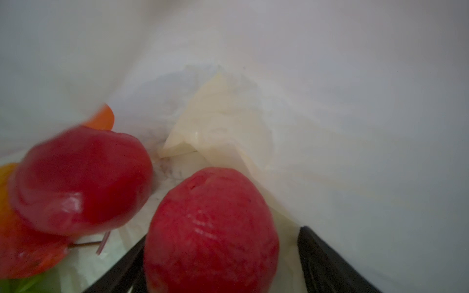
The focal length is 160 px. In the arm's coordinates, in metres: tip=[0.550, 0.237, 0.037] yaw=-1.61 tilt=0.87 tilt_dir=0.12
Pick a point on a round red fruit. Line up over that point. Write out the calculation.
Round red fruit: at (210, 228)
Where the gripper would land: (233, 236)
Error right in the image: about -0.003 m
Error up in the image: about 0.006 m
Image right, in the arm's axes = (cos(yaw), sin(yaw)) = (cos(-1.61), sin(-1.61)) = (-0.039, -0.999)
Image up, in the arm's axes = (-sin(yaw), cos(yaw)) = (0.999, -0.039)
Move = error right * image right + error up * image up = -0.003 * (-0.039, -0.999) + 0.006 * (0.999, -0.039) = (0.006, 0.003) m
New position = tip + move = (0.550, 0.237) + (0.006, 0.003) = (0.556, 0.240) m
Distance to move = sqrt(0.006^2 + 0.003^2) = 0.007 m
Lined up before the move (within 0.02 m)? 0.007 < 0.02, so yes
